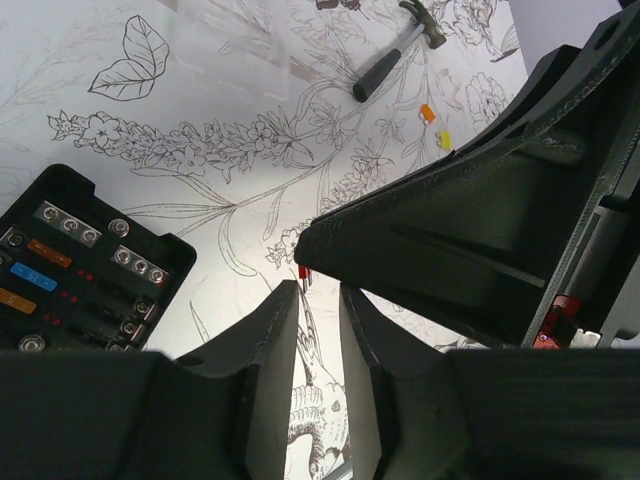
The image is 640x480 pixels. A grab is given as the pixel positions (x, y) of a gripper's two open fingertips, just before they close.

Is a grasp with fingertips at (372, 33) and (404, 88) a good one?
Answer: Yes

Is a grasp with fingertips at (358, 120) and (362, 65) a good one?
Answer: No

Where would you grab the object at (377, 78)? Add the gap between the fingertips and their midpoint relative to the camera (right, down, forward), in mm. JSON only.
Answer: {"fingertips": [[363, 58], [385, 91]], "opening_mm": 38, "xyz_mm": [53, -162, 380]}

